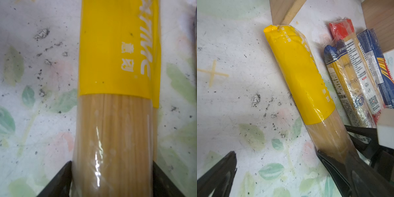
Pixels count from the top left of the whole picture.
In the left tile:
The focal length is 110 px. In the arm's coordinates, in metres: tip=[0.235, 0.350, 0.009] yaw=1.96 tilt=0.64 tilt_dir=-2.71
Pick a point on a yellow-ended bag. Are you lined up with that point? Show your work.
Yellow-ended bag: at (117, 51)
Where the gripper would land, going straight down: (108, 167)
Gap right in the image ≈ 0.008 m
Gap up in the image ≈ 0.082 m
Image right, in the arm's axes = (cos(yaw), sin(yaw)) = (cos(1.96), sin(1.96)) = (-0.379, 0.925)
Image up, in the arm's axes = (-sin(yaw), cos(yaw)) = (-0.925, -0.379)
Move = gap right × image right + gap up × image up = 0.008 × (-0.379, 0.925) + 0.082 × (-0.925, -0.379) = (-0.079, -0.024) m
New position = tip + move = (0.235, 0.350) + (-0.079, -0.024) = (0.156, 0.326) m
Distance to move = √((-0.079)² + (-0.024)²) = 0.083 m
Lined up (within 0.02 m)? 0.083 ≥ 0.02, so no
